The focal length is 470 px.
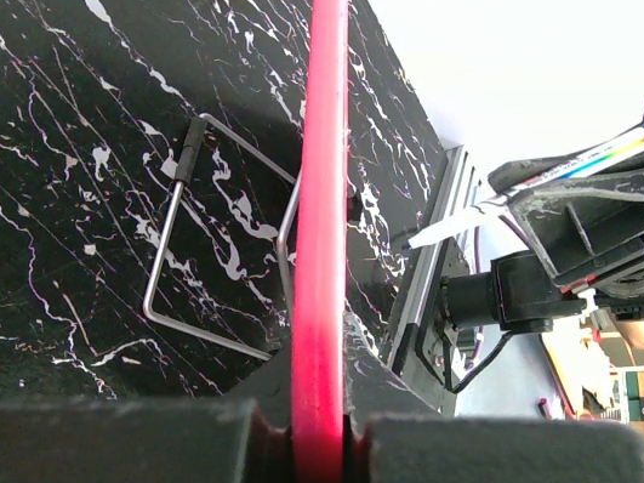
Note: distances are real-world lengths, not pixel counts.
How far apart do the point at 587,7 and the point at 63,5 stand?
1.919 ft

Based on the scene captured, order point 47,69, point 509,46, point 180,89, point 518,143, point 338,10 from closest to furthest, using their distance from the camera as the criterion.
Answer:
point 338,10, point 47,69, point 180,89, point 509,46, point 518,143

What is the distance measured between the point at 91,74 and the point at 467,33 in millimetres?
527

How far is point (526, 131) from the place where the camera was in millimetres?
733

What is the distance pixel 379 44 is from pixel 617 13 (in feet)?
0.96

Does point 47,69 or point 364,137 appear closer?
point 47,69

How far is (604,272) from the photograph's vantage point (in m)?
0.26

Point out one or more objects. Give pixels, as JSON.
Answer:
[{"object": "bent wire stand", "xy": [164, 248]}]

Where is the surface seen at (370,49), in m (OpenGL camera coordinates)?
(0.059, 0.233, -0.584)

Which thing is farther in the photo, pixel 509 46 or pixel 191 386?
pixel 509 46

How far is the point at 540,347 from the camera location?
0.89 meters

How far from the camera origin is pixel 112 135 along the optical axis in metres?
0.28

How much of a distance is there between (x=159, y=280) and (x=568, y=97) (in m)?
0.63

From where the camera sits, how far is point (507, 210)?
0.22 meters

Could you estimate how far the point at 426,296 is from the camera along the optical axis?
0.54 meters

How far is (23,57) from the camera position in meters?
0.25

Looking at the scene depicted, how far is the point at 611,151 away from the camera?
0.22 meters

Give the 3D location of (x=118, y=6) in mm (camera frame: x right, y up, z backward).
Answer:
(-130, 149, -308)
